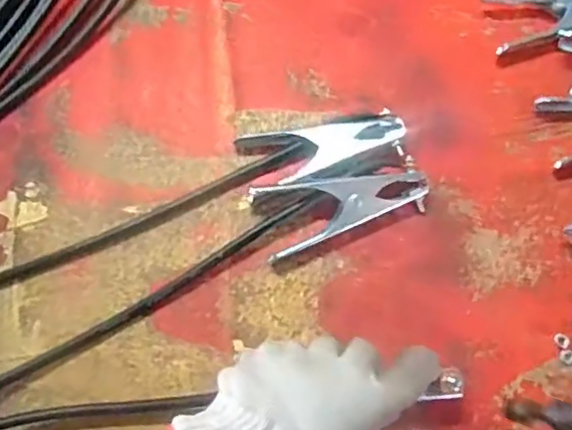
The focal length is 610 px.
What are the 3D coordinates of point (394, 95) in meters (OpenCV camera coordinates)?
(0.094, -0.103, 0.527)

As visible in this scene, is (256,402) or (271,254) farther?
(271,254)

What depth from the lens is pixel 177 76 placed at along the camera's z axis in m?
0.548

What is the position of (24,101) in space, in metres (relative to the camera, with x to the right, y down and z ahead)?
(-0.234, -0.101, 0.546)

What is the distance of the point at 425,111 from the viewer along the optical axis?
521 mm

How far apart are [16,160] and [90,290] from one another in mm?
139

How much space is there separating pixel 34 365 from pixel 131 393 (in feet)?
0.257

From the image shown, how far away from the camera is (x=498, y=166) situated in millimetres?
500

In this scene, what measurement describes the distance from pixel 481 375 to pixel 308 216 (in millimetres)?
176

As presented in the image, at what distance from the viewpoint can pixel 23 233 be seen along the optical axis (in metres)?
0.499

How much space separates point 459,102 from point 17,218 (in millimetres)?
382

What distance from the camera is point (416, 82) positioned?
53.0 centimetres

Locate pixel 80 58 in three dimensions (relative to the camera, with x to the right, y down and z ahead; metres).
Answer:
(-0.188, -0.143, 0.560)

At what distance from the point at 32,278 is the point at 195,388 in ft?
0.519

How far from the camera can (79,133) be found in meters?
0.532

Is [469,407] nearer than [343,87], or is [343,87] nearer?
[469,407]

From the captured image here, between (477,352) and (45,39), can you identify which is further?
(45,39)

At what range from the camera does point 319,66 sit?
544 mm

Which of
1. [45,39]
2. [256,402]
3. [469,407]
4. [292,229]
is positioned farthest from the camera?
[45,39]

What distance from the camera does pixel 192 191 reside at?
50.6 centimetres

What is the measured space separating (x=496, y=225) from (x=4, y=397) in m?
0.397

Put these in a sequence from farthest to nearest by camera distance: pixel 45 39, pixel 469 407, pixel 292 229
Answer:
1. pixel 45 39
2. pixel 292 229
3. pixel 469 407

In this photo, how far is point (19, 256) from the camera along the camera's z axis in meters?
0.492
